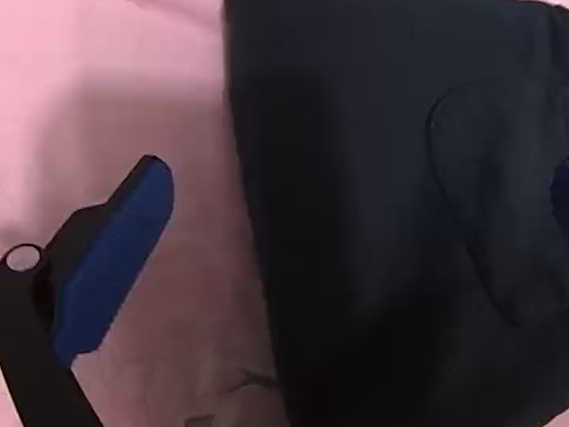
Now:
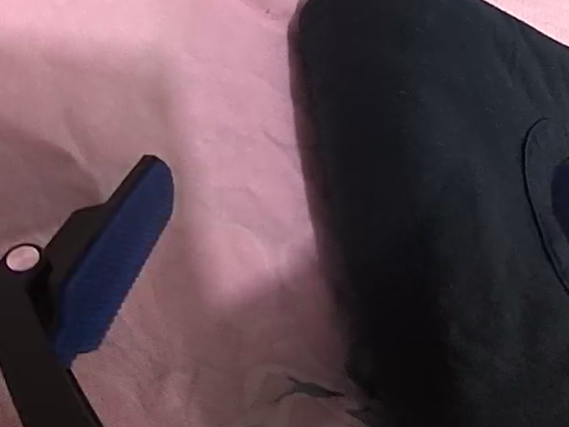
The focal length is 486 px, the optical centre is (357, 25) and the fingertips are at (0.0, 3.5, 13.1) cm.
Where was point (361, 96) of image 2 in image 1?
[278, 101]
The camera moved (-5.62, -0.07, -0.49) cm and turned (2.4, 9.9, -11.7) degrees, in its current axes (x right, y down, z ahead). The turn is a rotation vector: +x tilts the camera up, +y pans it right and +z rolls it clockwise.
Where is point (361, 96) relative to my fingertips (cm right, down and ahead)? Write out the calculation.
Same point in image 1: (278, 101)
Lens distortion: small
Corrected for the turn = (278, 101) rotated by (-2.4, -9.9, 11.7) degrees = (171, 99)
Shift in x = 171 - 361 = -190 px
Pixels from centre = 171 - 357 = -186 px
Depth = (focal length * move right - pixels from centre * move ahead) / shift = (486 * (-5.62) - (-186) * (-0.49)) / (-190) = (-2731.32 - 91.14) / (-190) = -2822.46 / (-190) = 14.9 cm
Right of the camera = (x - centre x) * depth / focal length = (361 - 357) * 14.9 / 486 = 0.1 cm
Down from the camera = (y - centre y) * depth / focal length = (96 - 25) * 14.9 / 486 = 2.2 cm
Offset = (right, down, depth) - fingertips = (0.1, 2.2, 14.9) - (0.0, 3.5, 13.1) = (0.1, -1.3, 1.8) cm
Between the fingers? no
